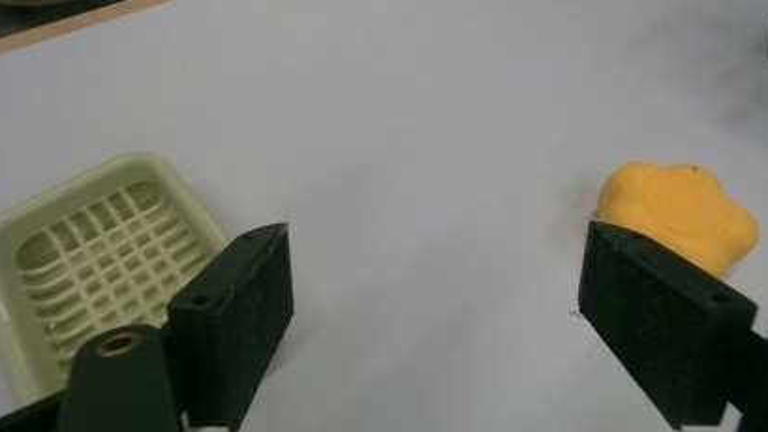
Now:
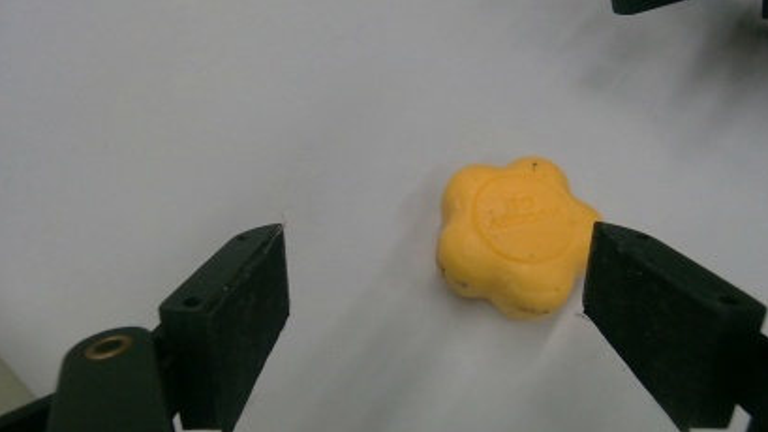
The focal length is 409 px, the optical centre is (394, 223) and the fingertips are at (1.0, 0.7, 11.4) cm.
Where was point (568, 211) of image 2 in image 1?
[725, 206]
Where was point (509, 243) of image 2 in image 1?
[675, 221]
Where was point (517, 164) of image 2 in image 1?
[677, 166]
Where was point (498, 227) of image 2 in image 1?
[664, 208]
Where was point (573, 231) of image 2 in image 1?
[731, 222]
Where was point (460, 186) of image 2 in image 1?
[628, 175]
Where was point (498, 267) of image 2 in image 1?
[665, 237]
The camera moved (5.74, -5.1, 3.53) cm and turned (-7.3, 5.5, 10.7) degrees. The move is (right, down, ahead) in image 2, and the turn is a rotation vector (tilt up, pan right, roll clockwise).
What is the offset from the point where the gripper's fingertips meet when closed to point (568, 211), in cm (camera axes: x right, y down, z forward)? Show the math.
Match in image 1: (725, 206)
Lens distortion: small
Corrected for the turn = (725, 206) rotated by (7.3, -5.5, -10.7) degrees = (658, 101)
Parallax in y = 101 - 211 = -110 px
Pixels from centre = 101 - 223 = -122 px
Depth = (focal length × move down - pixels from centre × move ahead) / parallax = (409 × (-5.1) - (-122) × 3.53) / (-110) = (-2085.9 - (-430.66)) / (-110) = -1655.24 / (-110) = 15.0 cm
Right of the camera = (x - centre x) × depth / focal length = (568 - 394) × 15.0 / 409 = 6.4 cm
Down from the camera = (y - centre y) × depth / focal length = (211 - 223) × 15.0 / 409 = -0.4 cm
From the fingertips = (right, down, depth) - fingertips = (6.4, -0.4, 15.0) - (1.0, 0.7, 11.4) = (5.4, -1.1, 3.6) cm
Is that point where the fingertips would close? no
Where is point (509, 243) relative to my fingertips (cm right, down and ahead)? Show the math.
Match in image 1: (675, 221)
Lens distortion: small
Corrected for the turn = (675, 221) rotated by (7.3, -5.5, -10.7) degrees = (615, 124)
Parallax in y = 124 - 243 = -119 px
Pixels from centre = 124 - 223 = -99 px
Depth = (focal length × move down - pixels from centre × move ahead) / parallax = (409 × (-5.1) - (-99) × 3.53) / (-119) = (-2085.9 - (-349.47)) / (-119) = -1736.43 / (-119) = 14.6 cm
Right of the camera = (x - centre x) × depth / focal length = (509 - 394) × 14.6 / 409 = 4.1 cm
Down from the camera = (y - centre y) × depth / focal length = (243 - 223) × 14.6 / 409 = 0.7 cm
From the fingertips = (right, down, depth) - fingertips = (4.1, 0.7, 14.6) - (1.0, 0.7, 11.4) = (3.1, 0.0, 3.2) cm
Is that point where the fingertips would close? no
